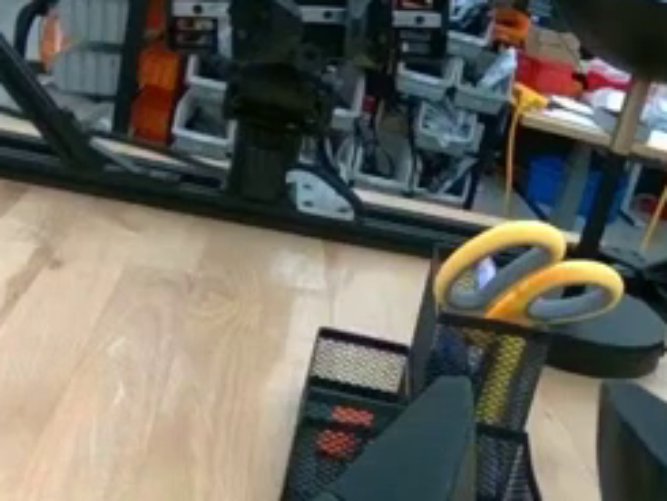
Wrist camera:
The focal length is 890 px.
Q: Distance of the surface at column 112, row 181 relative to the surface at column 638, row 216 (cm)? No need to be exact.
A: 365 cm
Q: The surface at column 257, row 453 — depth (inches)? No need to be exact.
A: 17 in
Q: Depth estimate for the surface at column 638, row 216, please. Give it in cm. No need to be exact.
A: 399 cm
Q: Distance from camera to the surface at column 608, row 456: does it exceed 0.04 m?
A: yes
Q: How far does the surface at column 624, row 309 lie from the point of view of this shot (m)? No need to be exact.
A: 0.66 m
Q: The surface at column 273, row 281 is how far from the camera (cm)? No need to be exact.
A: 63 cm
